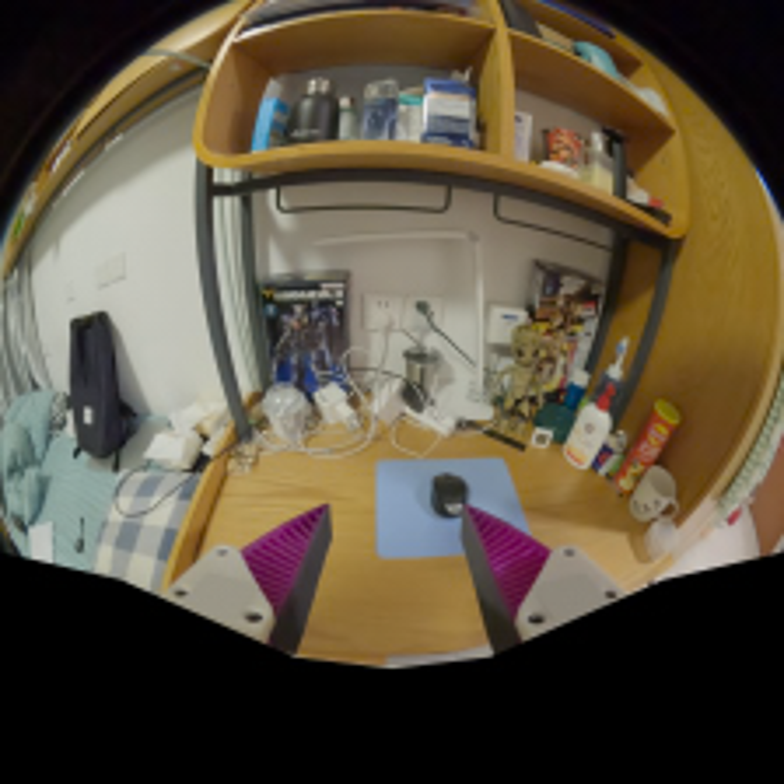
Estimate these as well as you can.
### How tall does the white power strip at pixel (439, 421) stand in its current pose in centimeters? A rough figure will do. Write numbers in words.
Four centimetres

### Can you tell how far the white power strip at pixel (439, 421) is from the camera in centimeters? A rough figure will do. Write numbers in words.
Sixty-five centimetres

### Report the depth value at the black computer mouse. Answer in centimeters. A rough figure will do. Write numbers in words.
Forty-eight centimetres

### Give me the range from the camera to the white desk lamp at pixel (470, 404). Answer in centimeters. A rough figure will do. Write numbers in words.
Seventy-three centimetres

